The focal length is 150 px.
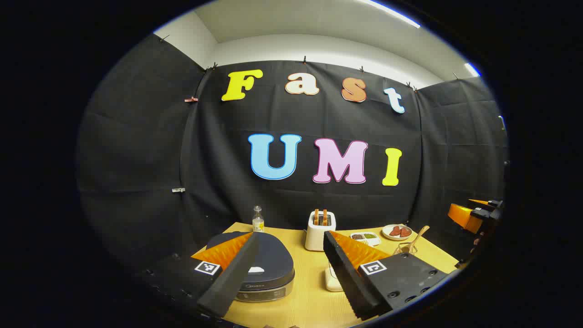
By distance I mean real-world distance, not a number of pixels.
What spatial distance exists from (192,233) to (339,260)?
1.196 meters

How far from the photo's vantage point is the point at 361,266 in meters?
0.066

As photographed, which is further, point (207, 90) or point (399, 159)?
point (207, 90)

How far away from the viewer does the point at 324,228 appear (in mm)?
554

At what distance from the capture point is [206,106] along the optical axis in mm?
892

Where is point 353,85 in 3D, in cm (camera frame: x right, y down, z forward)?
(44.7, -67.8, 83.5)

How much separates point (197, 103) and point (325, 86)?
3.282 ft

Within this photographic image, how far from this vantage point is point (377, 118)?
82.9 cm

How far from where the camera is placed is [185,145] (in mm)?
843

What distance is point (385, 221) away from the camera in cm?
82.8

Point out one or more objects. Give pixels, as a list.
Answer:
- small white button (256, 269)

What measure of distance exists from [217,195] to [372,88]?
1445mm

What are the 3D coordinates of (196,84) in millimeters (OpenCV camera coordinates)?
(-799, -783, 830)

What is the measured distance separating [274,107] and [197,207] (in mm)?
965

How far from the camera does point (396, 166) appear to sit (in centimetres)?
79.8

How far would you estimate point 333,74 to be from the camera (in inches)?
33.07
